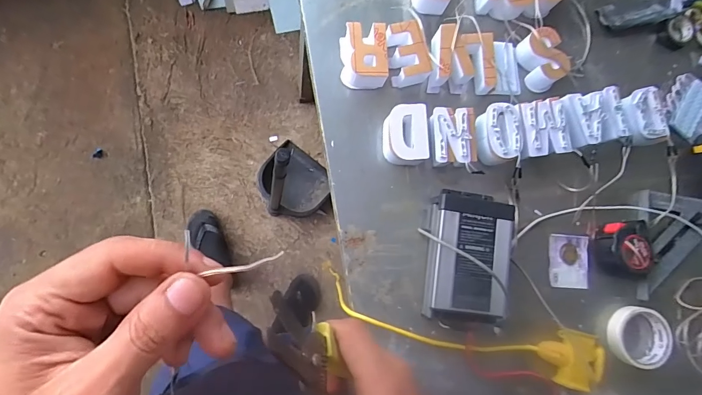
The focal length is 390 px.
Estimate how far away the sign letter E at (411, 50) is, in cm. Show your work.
Opposite edges: (404, 21), (412, 85)
Actual span ~ 10.2 cm
Apparent span = sqrt((412 - 404)**2 + (85 - 21)**2) = 64 px
Depth = focal length * actual span / apparent span = 390 * 10.2 / 64 = 62.2 cm
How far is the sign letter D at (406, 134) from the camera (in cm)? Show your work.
Opposite edges: (406, 103), (406, 165)
Actual span ~ 9.2 cm
Apparent span = 165 - 103 = 62 px
Depth = focal length * actual span / apparent span = 390 * 9.2 / 62 = 57.9 cm
